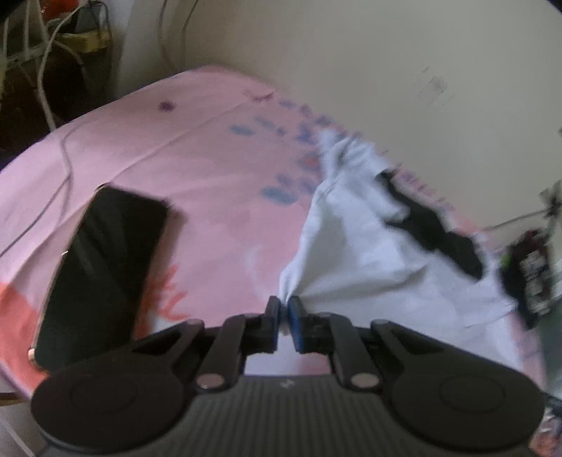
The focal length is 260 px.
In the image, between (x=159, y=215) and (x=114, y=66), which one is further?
(x=114, y=66)

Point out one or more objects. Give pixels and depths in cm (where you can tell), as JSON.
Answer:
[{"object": "pink bed sheet", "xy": [197, 169], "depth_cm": 25.8}, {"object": "cream wall", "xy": [351, 63], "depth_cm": 40.8}, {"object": "black phone", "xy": [102, 260], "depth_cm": 15.9}, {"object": "white garment", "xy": [369, 253]}]

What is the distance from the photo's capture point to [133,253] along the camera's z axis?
6.87 inches

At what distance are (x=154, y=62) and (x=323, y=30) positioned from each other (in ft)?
1.202

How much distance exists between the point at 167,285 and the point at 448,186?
0.596 metres

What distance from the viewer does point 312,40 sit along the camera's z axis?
39.4 centimetres

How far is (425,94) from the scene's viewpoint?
1.313 ft

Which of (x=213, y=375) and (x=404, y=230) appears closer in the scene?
(x=213, y=375)

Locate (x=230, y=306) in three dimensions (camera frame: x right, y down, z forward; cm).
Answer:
(-4.1, 4.6, 19.4)

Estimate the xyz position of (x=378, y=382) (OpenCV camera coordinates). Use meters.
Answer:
(0.024, 0.035, 0.058)

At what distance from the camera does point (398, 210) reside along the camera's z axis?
13.56 inches

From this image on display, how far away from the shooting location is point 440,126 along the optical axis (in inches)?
17.02

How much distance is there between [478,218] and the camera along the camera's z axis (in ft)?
1.767

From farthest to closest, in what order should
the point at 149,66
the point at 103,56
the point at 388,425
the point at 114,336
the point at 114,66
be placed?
the point at 149,66, the point at 114,66, the point at 103,56, the point at 114,336, the point at 388,425

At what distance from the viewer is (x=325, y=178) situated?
341 millimetres

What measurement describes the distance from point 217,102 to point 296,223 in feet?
0.802

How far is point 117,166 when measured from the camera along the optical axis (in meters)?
0.214

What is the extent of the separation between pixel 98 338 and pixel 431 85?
1.966ft
